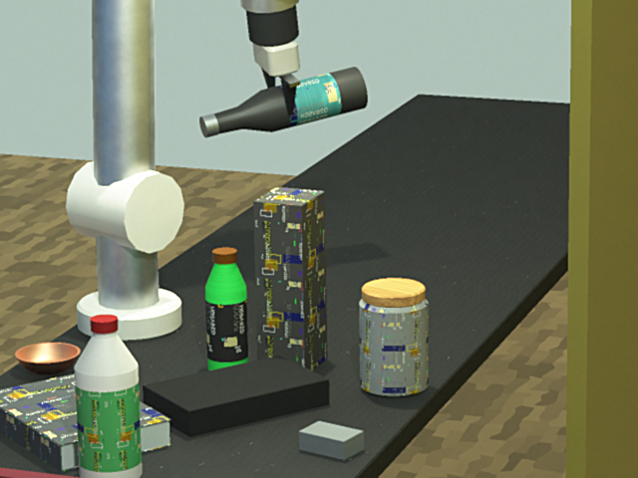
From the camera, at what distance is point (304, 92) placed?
3264 mm

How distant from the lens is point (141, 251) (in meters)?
3.082

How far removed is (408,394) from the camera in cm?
285.2

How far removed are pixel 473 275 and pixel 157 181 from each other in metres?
0.525

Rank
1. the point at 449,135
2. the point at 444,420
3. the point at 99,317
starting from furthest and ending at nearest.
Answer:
the point at 444,420 → the point at 449,135 → the point at 99,317

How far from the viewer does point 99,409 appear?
2580 mm

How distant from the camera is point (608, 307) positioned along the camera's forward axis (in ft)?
7.937

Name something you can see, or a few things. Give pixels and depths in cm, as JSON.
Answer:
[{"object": "box", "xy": [236, 394], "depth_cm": 278.3}, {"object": "block", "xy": [331, 440], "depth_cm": 266.6}]

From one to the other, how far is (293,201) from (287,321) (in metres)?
0.149

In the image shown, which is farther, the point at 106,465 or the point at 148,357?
the point at 148,357

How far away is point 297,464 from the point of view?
2.654 meters

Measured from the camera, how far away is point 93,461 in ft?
8.530

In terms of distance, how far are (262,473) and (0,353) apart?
343.6 cm

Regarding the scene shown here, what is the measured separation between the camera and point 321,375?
9.327 feet

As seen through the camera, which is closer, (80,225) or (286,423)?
(286,423)

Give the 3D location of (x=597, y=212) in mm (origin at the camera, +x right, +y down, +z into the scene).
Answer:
(272, -26, 2341)

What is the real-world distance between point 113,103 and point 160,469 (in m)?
0.580

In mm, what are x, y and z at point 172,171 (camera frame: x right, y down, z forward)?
(-472, -218, 7740)
